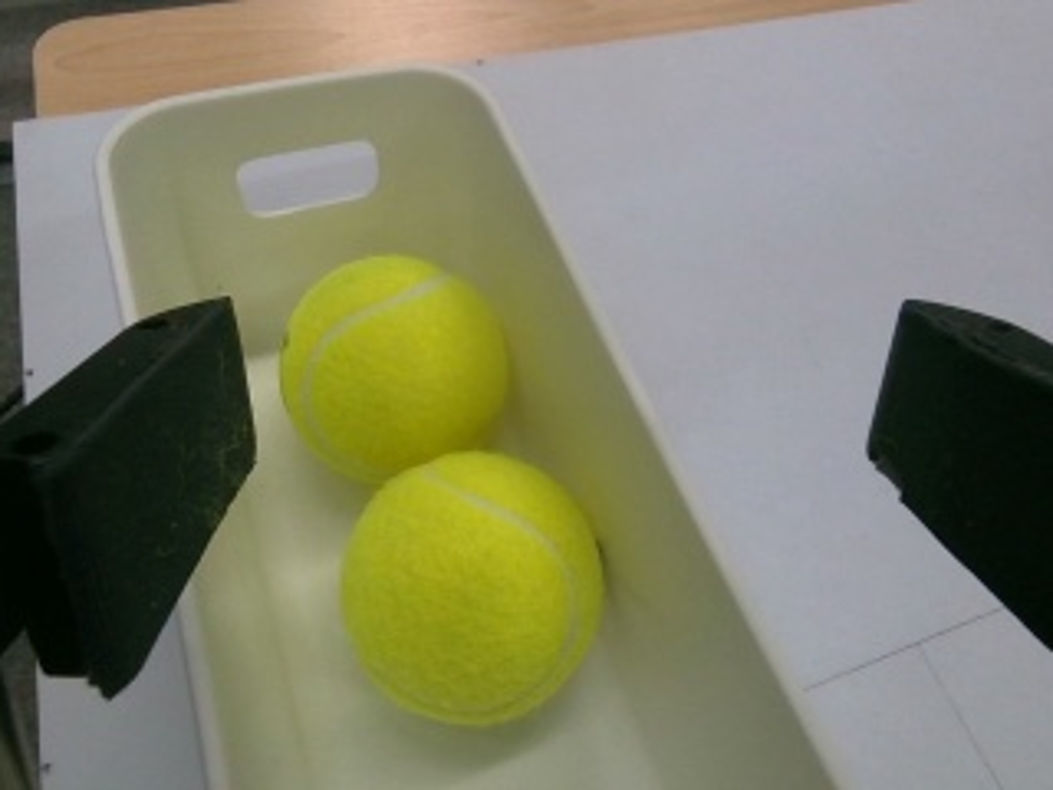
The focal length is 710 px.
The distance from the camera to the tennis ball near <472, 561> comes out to 159 millimeters.
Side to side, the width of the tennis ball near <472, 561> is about 62 millimeters.
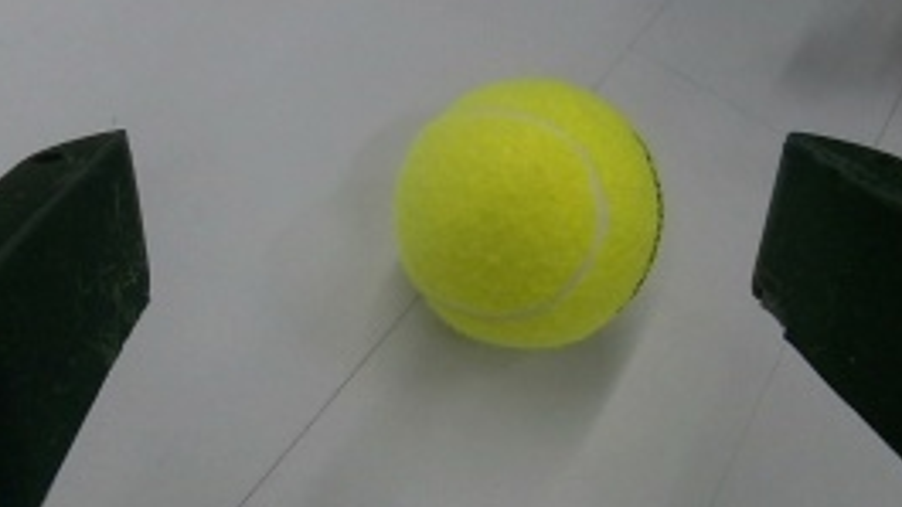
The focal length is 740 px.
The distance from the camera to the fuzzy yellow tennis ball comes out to 155 millimeters.
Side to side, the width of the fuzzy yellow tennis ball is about 60 millimeters.
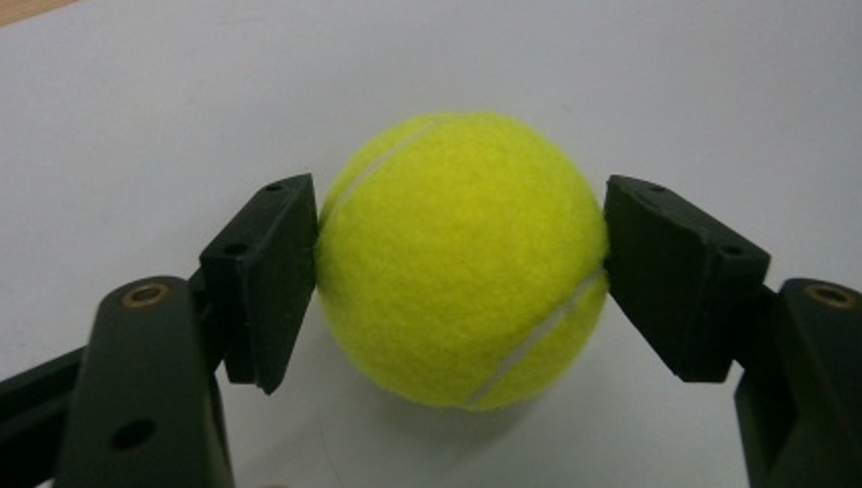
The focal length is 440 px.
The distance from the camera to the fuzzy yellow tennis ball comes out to 85 millimeters.
